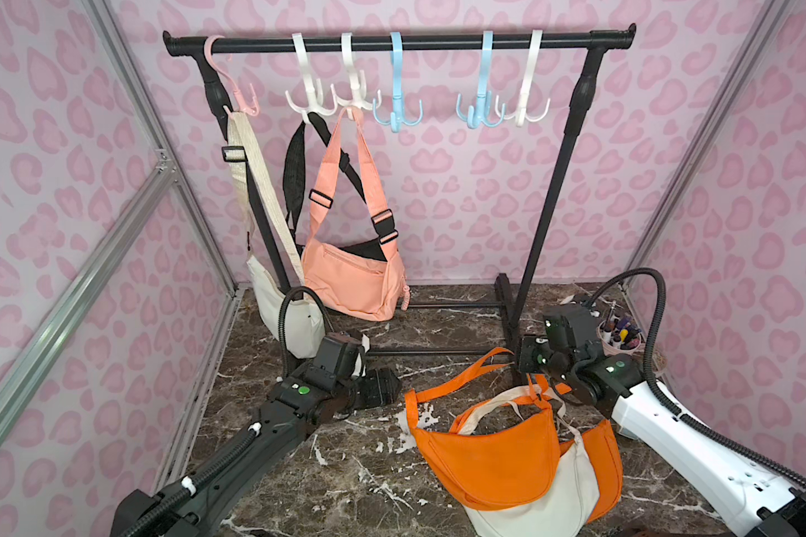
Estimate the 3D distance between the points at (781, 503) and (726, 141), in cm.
79.1
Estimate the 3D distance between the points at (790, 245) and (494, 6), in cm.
69.3
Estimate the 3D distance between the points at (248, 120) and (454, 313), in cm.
69.5
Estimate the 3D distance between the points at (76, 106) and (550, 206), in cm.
86.1
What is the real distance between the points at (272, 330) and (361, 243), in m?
0.312
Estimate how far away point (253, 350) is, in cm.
108.7
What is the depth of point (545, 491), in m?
0.802
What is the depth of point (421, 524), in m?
0.812
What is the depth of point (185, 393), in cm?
105.0
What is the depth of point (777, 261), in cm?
77.8
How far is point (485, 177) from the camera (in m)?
1.018
